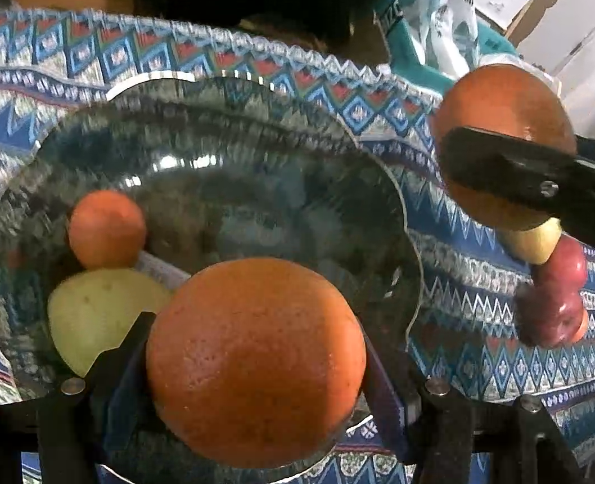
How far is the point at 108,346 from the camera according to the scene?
12.8 cm

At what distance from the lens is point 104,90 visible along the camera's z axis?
8.83 inches

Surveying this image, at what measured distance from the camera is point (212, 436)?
7.6 cm

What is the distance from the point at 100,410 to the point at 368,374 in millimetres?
72

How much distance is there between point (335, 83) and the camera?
0.961 feet

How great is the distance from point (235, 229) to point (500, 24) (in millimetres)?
787

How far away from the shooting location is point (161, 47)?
0.242m

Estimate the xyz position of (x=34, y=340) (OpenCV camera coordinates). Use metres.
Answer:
(-0.155, 0.062, 0.157)

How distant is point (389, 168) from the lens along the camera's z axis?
25.9 centimetres

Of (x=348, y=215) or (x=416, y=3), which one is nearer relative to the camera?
(x=348, y=215)

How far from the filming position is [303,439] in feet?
0.263

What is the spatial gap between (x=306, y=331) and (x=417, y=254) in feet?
0.411

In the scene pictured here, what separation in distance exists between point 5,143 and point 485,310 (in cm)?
42.3

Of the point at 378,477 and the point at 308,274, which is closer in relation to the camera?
the point at 308,274

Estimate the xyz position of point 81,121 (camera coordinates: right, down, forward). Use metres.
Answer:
(-0.133, -0.076, 0.176)

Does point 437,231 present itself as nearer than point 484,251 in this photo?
Yes

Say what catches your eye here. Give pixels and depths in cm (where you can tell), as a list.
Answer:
- dark glass bowl (211, 113)
- small tangerine (107, 228): 16.4 cm
- yellow-green fruit (98, 316): 13.2 cm

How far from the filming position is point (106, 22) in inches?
8.98
